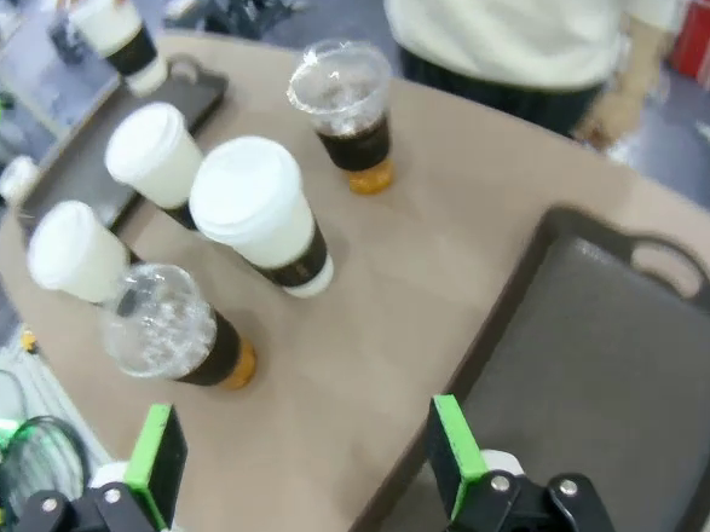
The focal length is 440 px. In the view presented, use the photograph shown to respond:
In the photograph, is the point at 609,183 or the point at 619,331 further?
the point at 609,183

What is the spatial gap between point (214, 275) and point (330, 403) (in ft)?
0.669

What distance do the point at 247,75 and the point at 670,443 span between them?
0.730 meters

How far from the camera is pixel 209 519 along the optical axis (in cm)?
36.8

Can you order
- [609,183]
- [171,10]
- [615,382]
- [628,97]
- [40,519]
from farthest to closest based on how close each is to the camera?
[171,10], [628,97], [609,183], [615,382], [40,519]

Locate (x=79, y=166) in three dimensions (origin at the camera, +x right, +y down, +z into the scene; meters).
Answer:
(-0.481, -0.178, 0.649)

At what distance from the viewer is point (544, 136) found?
1.544 feet

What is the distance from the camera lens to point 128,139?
0.376 metres

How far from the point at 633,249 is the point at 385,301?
0.258m

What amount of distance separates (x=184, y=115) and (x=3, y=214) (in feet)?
6.836

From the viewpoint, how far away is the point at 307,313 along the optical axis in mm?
442

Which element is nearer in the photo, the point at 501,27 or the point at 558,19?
the point at 558,19

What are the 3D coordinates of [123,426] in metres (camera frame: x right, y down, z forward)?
(-0.265, 0.182, 0.432)

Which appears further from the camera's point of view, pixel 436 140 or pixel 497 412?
pixel 436 140

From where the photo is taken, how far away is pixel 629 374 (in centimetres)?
34.4

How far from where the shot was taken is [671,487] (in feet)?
0.946

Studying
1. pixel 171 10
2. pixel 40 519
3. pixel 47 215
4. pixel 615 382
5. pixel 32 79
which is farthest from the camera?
pixel 32 79

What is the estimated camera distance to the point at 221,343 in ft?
1.152

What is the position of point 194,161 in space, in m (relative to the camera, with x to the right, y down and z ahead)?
(-0.160, -0.105, 0.411)

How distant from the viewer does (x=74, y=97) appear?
2529 millimetres

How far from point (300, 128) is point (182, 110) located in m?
0.226

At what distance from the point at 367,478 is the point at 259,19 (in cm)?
241.3

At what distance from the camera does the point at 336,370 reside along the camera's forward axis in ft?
1.347
